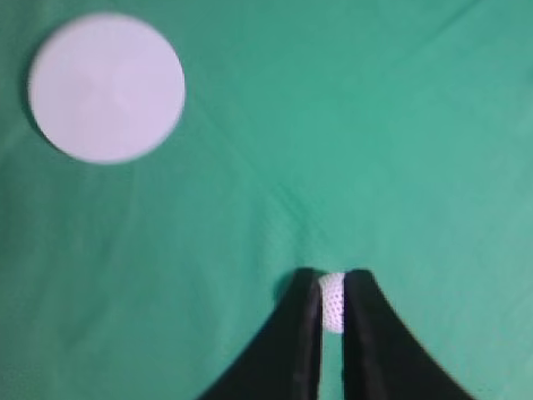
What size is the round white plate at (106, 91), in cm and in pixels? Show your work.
True size ~ 12.2 cm
Opposite edges: (37, 123), (175, 54)
Apparent size = sqrt((175 - 37)**2 + (123 - 54)**2) = 154 px
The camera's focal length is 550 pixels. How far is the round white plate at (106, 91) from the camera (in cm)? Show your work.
Depth = focal length * true size / apparent size = 550 * 12.2 / 154 = 43.6 cm
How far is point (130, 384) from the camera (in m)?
0.393
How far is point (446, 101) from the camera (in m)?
0.465
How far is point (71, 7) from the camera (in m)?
0.496
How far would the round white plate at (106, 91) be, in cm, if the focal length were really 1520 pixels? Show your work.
Depth = focal length * true size / apparent size = 1520 * 12.2 / 154 = 120.4 cm
